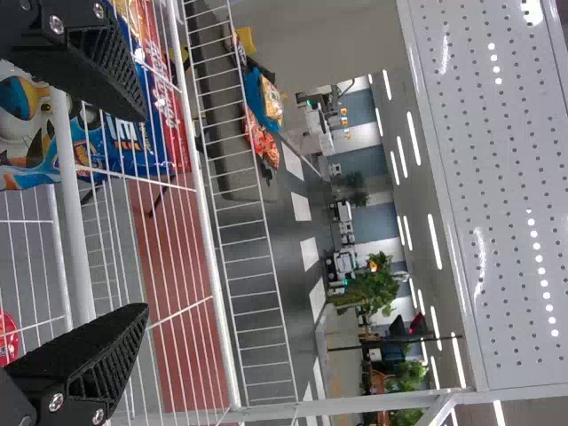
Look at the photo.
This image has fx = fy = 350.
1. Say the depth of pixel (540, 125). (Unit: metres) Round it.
~0.44m
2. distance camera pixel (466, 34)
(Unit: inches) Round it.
~18in
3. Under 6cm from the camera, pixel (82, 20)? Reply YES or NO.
NO
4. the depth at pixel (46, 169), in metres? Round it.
~0.46m
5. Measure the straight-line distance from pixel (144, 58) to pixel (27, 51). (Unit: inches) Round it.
~18in
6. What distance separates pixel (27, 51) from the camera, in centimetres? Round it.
~9cm
